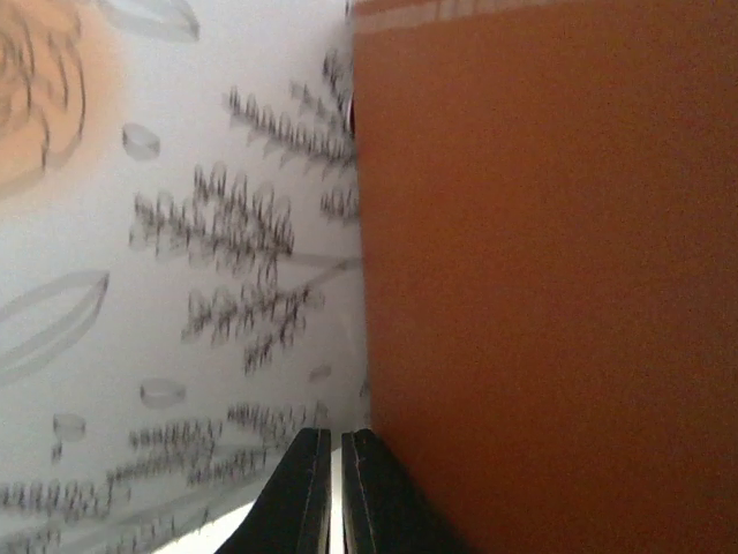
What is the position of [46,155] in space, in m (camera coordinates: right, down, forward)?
(-0.038, -0.014, 0.055)

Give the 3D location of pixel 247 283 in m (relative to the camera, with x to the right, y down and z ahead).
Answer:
(-0.019, 0.001, 0.077)

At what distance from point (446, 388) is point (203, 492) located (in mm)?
46

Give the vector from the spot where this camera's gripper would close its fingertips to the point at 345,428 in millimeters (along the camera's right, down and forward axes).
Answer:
(1, -3, 6)

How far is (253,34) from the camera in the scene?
6.6cm

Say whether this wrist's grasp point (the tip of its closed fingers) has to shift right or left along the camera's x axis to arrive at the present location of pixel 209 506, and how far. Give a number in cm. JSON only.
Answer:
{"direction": "left", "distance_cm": 2.2}

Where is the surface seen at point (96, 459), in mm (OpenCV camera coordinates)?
(-40, 27, 70)

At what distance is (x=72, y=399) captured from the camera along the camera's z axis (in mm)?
66

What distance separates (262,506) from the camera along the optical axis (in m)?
0.063

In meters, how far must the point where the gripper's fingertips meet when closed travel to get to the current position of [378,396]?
0.014

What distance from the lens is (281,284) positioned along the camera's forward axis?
0.081 meters

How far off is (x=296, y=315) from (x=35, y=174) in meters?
0.044

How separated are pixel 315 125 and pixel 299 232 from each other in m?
0.017

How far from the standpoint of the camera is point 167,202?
66mm

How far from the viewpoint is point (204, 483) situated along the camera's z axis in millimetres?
84

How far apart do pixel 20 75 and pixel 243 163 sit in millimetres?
29

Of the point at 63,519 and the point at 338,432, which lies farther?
the point at 338,432

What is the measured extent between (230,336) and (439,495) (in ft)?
0.143

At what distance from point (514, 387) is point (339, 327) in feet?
0.115

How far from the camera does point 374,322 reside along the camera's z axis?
0.093 meters

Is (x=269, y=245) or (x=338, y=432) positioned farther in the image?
(x=338, y=432)

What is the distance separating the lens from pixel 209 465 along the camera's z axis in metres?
0.083

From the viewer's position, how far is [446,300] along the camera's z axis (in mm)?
75
